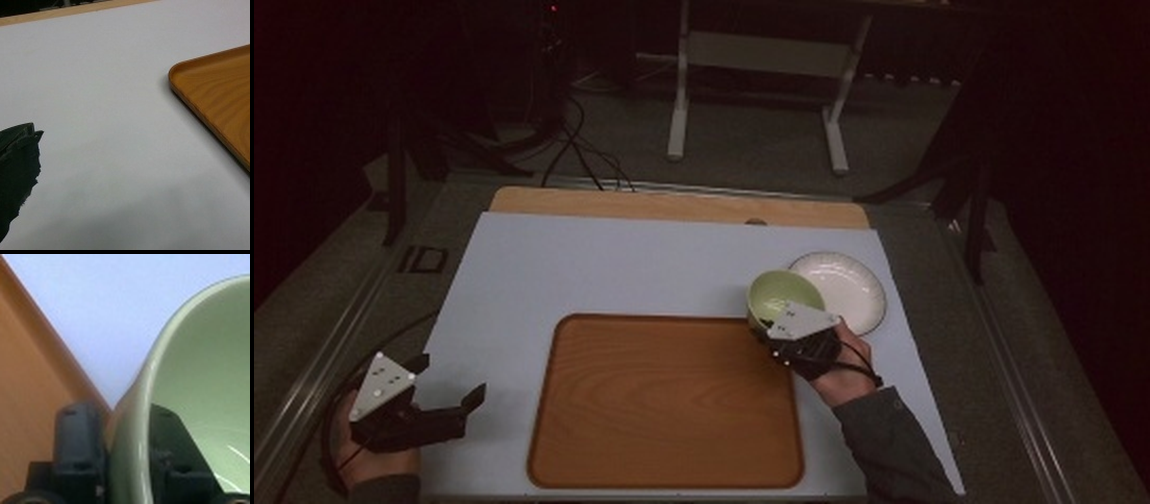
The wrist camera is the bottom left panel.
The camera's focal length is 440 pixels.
Identify the one closer to the camera: pixel 9,404 or pixel 107,309. pixel 9,404
I need to know: is pixel 200,265 over 20 cm from the camera? (Y/N) Y
Pixel 103,285 and pixel 47,404: which is further from the camera? pixel 103,285
Tell me the distance between the camera and pixel 228,438. In cm, please. A rough figure will do. approximately 18 cm
From this vantage point, how far off is pixel 242,482? In cm, please. A rough figure will do. approximately 18 cm
